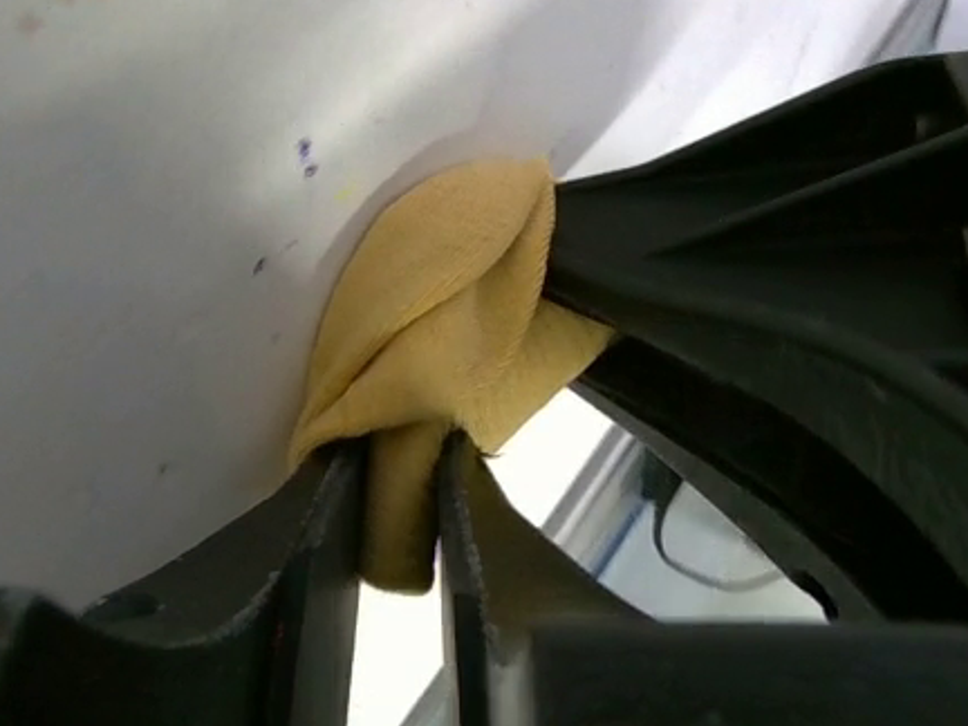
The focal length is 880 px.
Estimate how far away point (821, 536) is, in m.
0.120
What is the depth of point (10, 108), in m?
0.083
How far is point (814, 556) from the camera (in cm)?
12.2
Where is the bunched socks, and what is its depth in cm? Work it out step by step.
Location: (431, 317)
Endpoints: (336, 283), (523, 422)
Span in pixels = sqrt((523 - 336)^2 + (422 - 283)^2) = 233 px
Real span ≈ 3.7 cm
Distance from the camera = focal length * real span / span in pixels = 880 * 3.7 / 233 = 14.0 cm
